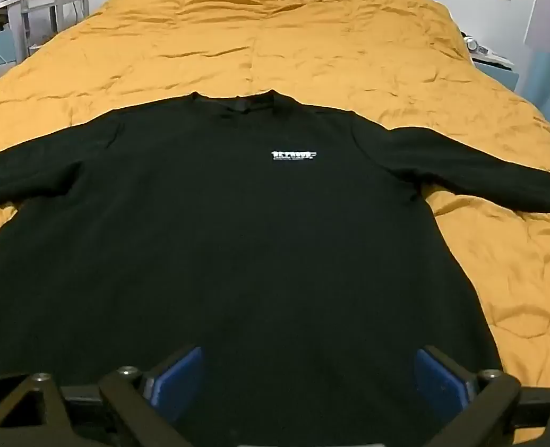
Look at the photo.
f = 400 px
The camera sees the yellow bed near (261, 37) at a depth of 131.1cm.
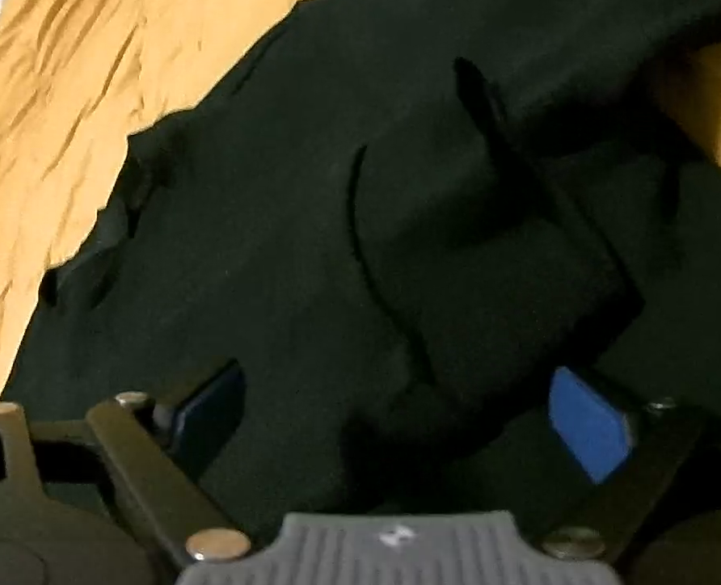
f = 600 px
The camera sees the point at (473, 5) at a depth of 24.0cm.
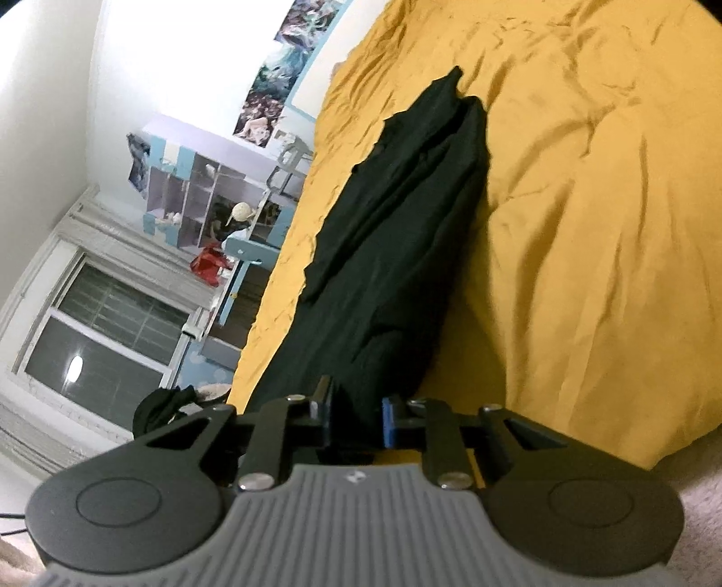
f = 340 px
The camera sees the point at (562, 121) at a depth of 16.2cm.
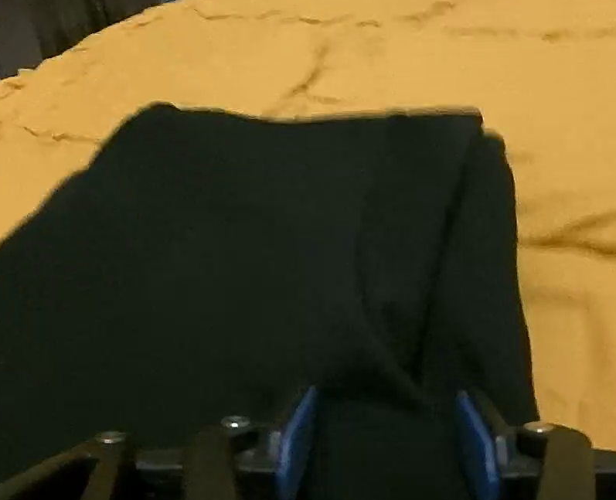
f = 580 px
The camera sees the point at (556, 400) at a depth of 20.0cm.
